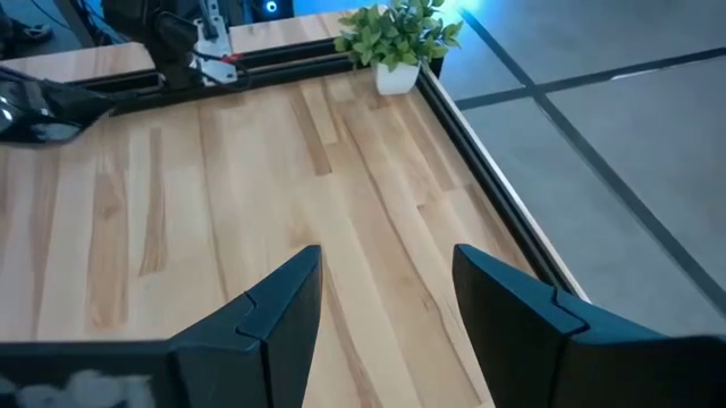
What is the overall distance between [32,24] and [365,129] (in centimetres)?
247.8

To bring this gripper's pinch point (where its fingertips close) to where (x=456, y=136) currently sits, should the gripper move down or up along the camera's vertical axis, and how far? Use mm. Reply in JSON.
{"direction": "up", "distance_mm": 112}

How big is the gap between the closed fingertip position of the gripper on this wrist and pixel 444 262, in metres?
0.345

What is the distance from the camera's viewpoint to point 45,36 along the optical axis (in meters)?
1.986

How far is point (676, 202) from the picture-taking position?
156.0 cm

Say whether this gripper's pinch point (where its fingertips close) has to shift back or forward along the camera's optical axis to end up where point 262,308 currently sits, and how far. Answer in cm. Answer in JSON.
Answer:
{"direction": "back", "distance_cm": 4.2}

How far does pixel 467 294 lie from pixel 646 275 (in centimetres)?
166.8

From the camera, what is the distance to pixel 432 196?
19.32 inches

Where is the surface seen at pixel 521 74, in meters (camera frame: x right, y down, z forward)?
(0.880, -0.697, 2.018)

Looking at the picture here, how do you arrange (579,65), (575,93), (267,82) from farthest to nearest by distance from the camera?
(579,65) > (575,93) > (267,82)

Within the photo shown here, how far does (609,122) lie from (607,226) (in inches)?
25.14

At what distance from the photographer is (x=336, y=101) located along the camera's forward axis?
23.12 inches

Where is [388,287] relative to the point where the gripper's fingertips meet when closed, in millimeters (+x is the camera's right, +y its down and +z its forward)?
(20, 79, 309)

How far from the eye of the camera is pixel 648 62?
2.112 m

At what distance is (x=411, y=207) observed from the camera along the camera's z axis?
479mm

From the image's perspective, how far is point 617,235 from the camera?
1.464 metres

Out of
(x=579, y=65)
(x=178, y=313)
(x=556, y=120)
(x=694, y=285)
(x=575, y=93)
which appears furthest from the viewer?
(x=579, y=65)

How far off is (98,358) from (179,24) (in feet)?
1.840

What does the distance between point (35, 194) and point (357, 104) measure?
0.453m

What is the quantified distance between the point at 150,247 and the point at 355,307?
0.253 m

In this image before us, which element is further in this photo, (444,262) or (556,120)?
(556,120)

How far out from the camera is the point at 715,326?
4.170ft

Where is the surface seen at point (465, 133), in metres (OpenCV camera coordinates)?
(0.153, -0.099, 0.540)

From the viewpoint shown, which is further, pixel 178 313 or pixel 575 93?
pixel 575 93

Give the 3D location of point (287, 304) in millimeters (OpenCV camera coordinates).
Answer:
(-14, 20, 70)

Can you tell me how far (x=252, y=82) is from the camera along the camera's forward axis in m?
0.589

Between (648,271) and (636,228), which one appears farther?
(636,228)
